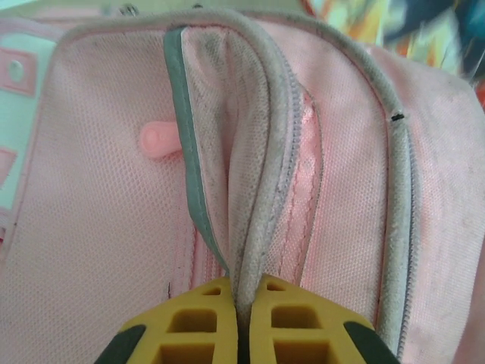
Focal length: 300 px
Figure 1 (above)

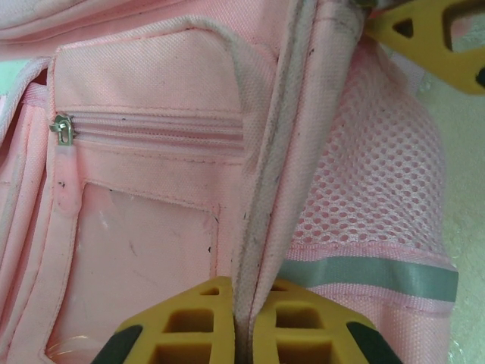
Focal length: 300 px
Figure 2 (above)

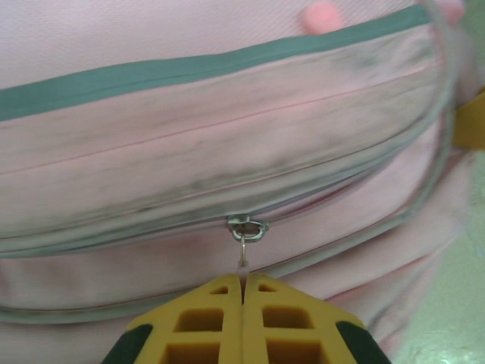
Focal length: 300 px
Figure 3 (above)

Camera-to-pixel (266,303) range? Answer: 7.3 cm
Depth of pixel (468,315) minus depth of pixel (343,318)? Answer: 12.6 cm
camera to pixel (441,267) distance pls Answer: 20.0 cm
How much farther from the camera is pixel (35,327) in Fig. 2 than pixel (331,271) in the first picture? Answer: 2.9 cm
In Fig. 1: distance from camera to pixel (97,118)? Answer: 11.8 cm
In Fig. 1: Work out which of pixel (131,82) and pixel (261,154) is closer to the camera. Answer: Pixel (261,154)
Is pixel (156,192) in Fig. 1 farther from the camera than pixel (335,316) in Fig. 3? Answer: Yes
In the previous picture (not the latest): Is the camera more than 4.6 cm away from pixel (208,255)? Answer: Yes
